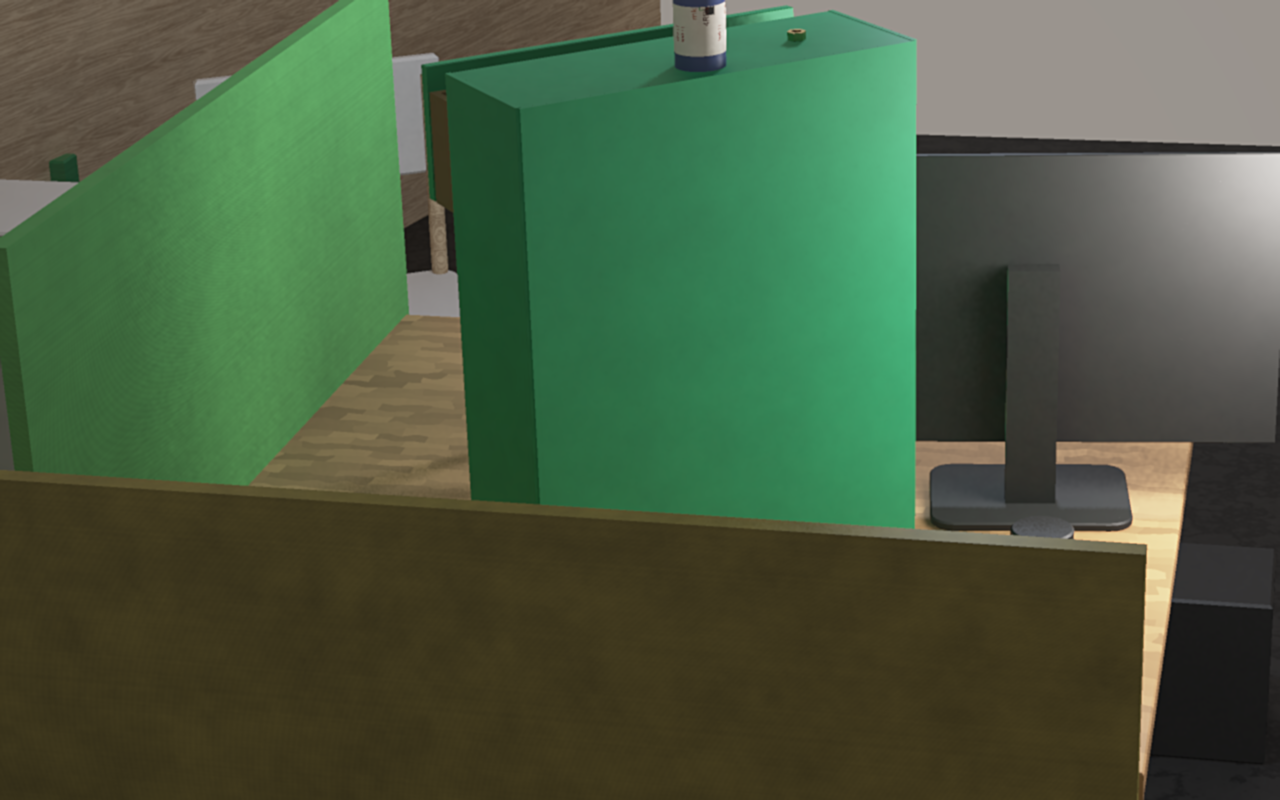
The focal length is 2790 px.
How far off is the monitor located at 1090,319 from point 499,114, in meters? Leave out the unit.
0.80
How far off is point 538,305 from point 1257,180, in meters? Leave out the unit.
0.85
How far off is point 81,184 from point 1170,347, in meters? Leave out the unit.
1.17
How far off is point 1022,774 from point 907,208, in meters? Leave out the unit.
0.71
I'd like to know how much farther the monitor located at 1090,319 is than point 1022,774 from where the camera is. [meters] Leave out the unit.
0.80
